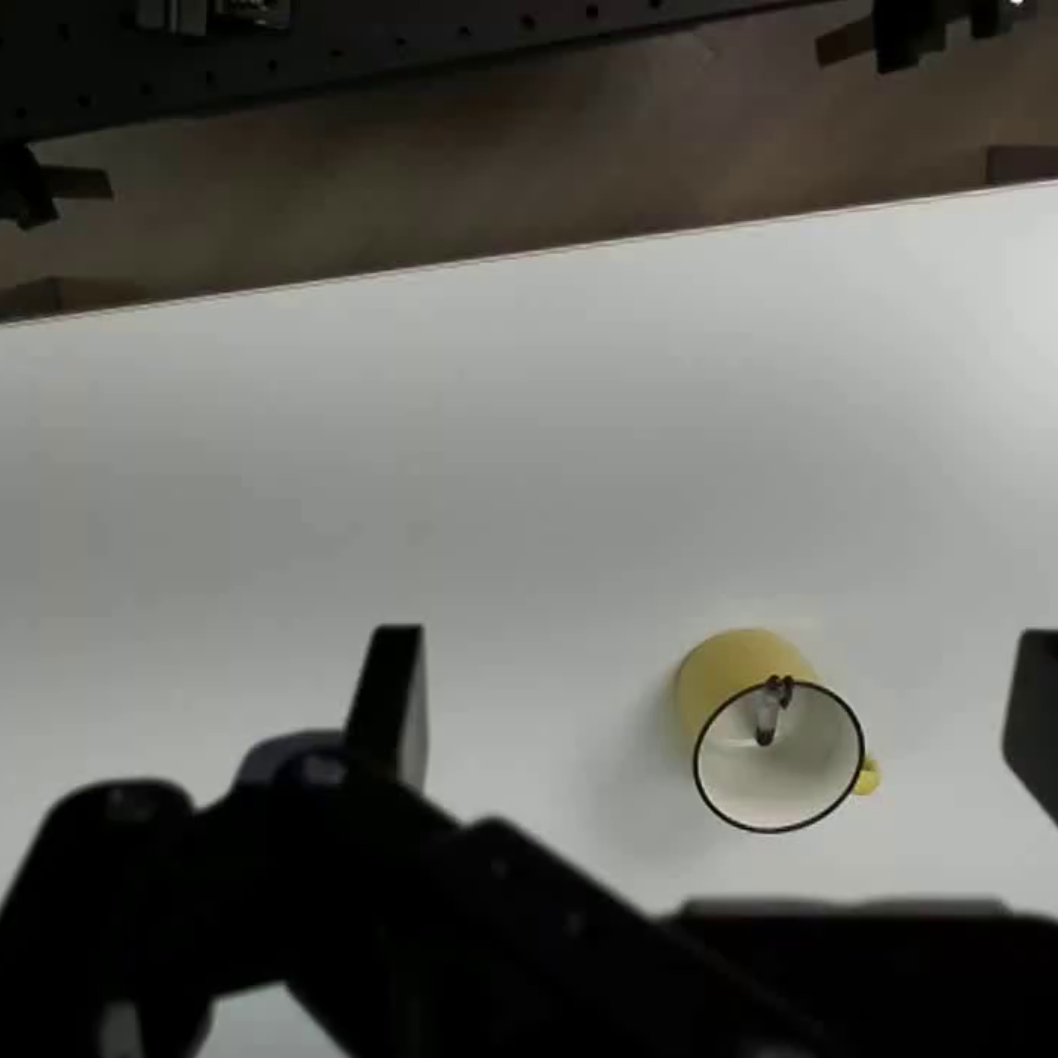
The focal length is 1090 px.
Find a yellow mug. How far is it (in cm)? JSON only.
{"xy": [782, 761], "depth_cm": 65.0}
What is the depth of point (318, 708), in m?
0.65
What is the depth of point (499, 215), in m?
1.30
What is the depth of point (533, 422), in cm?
60.2
